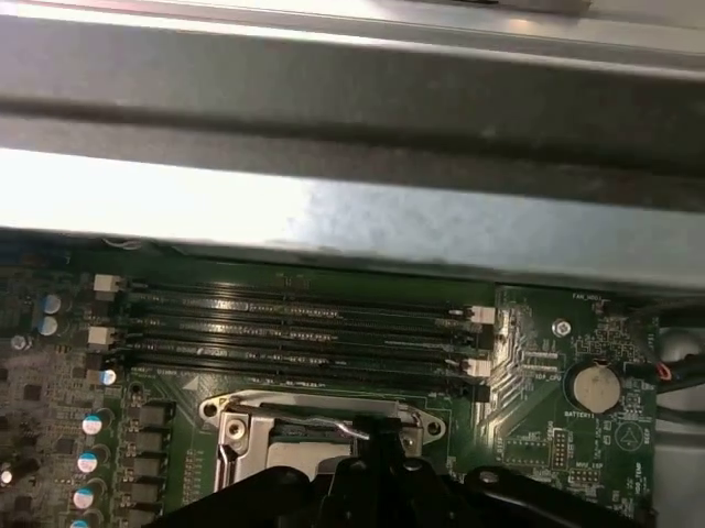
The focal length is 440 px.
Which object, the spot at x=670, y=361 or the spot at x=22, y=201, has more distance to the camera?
The spot at x=670, y=361
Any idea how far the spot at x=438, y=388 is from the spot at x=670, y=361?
11.3 centimeters
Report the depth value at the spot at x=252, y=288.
18.5 centimeters
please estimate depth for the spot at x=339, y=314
18.5 centimeters
